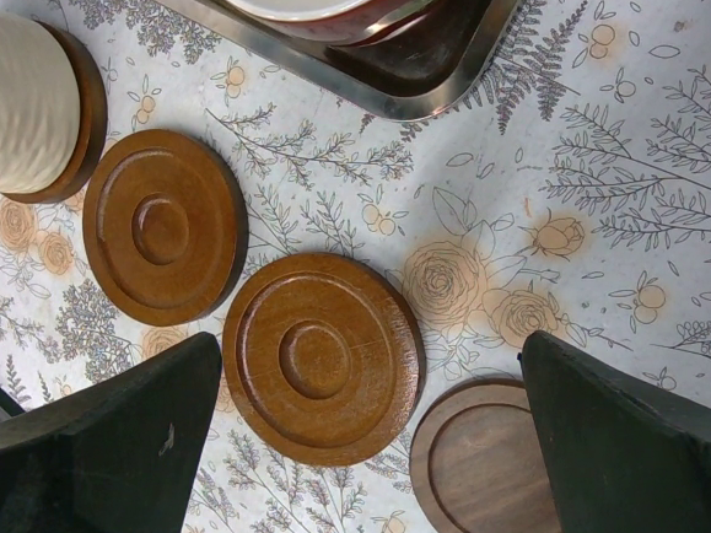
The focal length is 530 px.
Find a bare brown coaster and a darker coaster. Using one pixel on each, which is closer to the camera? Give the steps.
Bare brown coaster: pixel (321, 359), depth: about 27.1 cm
Darker coaster: pixel (488, 473), depth: about 24.5 cm
Compare the depths: 24.5 < 27.1
Answer: darker coaster
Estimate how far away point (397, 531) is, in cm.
27.1
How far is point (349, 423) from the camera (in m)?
0.265
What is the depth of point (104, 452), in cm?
8.6
